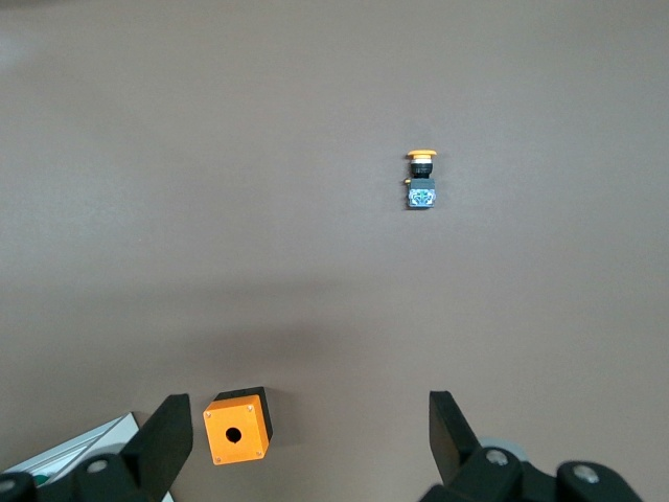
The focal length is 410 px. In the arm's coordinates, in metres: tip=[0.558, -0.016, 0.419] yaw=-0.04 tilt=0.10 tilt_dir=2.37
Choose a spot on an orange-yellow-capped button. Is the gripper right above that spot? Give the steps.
Orange-yellow-capped button: at (420, 181)
Where the gripper would land: (349, 279)
Offset right in the image ≈ 0.099 m
Offset up in the image ≈ 0.135 m
Image right, in the arm's axes = (cos(yaw), sin(yaw)) = (cos(-0.04), sin(-0.04)) = (0.999, -0.040)
Image up, in the arm's axes = (-sin(yaw), cos(yaw)) = (0.040, 0.999)
Move = offset right × image right + offset up × image up = 0.099 × (0.999, -0.040) + 0.135 × (0.040, 0.999) = (0.104, 0.131) m
New position = tip + move = (0.558, -0.016) + (0.104, 0.131) = (0.662, 0.115) m
Distance to move = √(0.104² + 0.131²) = 0.167 m
Lined up (within 0.02 m)? 0.167 ≥ 0.02, so no
